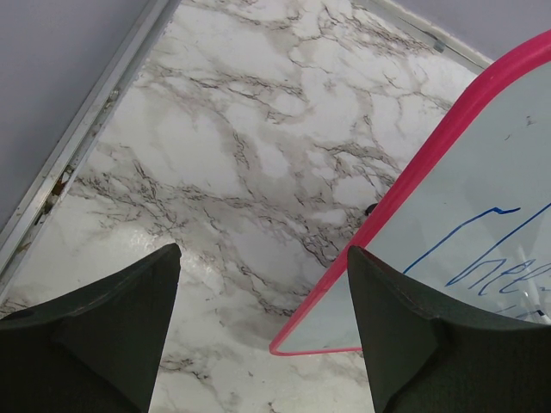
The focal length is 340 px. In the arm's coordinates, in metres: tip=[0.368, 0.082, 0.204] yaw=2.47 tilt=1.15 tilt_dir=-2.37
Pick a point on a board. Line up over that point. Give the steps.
Board: pixel (461, 223)
Where the gripper would land: (215, 278)
Offset right in the picture ≈ 0.081 m
Offset up in the picture ≈ 0.012 m
Picture right, in the arm's axes = (cos(yaw), sin(yaw)) = (cos(2.47), sin(2.47)) = (-0.783, 0.622)
Picture up, in the arm's axes = (-sin(yaw), cos(yaw)) = (-0.622, -0.783)
Move = offset right · picture right + offset up · picture up = 0.081 · (-0.783, 0.622) + 0.012 · (-0.622, -0.783) = (-0.071, 0.041) m
Goal = tip + move = (0.368, 0.082) + (-0.071, 0.041) = (0.297, 0.123) m
Length of the move = √((-0.071)² + 0.041²) = 0.082 m
Lined up to begin with (within 0.02 m)? 0.082 ≥ 0.02, so no
